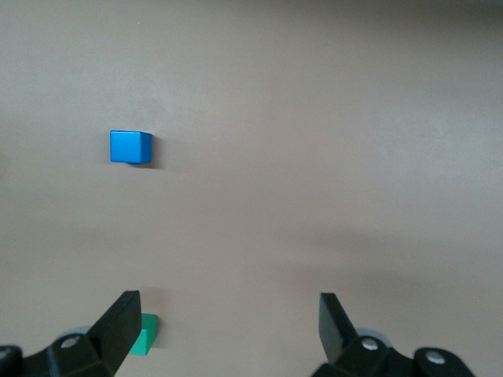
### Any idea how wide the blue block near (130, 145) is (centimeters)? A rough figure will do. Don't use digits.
six centimetres

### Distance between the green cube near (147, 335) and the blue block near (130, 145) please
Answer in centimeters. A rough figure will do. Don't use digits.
thirty-two centimetres

